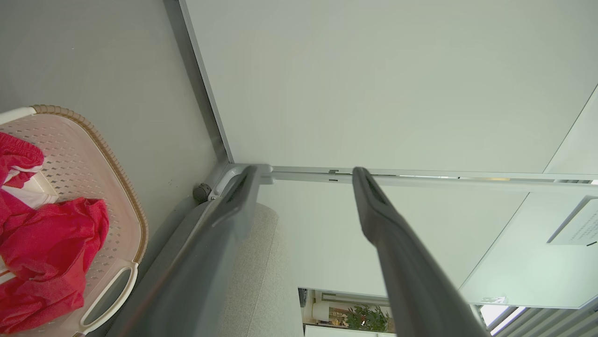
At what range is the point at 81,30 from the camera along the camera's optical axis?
42.5cm

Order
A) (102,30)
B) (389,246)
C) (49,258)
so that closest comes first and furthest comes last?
1. (389,246)
2. (49,258)
3. (102,30)

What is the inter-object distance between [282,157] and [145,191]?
17.95 inches

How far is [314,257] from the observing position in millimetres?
1286

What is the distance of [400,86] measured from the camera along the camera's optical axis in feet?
2.178

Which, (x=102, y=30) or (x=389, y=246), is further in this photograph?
(x=102, y=30)

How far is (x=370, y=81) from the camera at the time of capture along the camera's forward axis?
2.192 feet

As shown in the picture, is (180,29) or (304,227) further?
(304,227)

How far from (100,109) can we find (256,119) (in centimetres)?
42.9

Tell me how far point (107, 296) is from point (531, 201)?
1.308 m

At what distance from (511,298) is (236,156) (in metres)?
1.770

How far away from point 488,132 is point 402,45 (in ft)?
1.315

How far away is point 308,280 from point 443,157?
111.4 centimetres

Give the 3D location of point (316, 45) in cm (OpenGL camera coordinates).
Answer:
(4.5, 31.9, -62.8)

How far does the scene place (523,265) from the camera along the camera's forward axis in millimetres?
1092

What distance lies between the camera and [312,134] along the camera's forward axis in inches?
31.75

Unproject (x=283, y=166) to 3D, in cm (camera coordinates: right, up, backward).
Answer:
(-6.3, -2.1, -91.6)

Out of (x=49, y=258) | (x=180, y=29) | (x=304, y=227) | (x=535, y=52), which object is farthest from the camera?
(x=304, y=227)

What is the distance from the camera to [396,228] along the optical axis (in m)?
0.070

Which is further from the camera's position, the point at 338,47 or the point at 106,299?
the point at 338,47

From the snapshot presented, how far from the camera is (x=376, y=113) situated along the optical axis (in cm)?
72.7

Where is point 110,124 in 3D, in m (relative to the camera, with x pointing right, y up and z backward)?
(-0.422, 0.082, -0.497)

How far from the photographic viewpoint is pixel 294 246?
124.4 cm
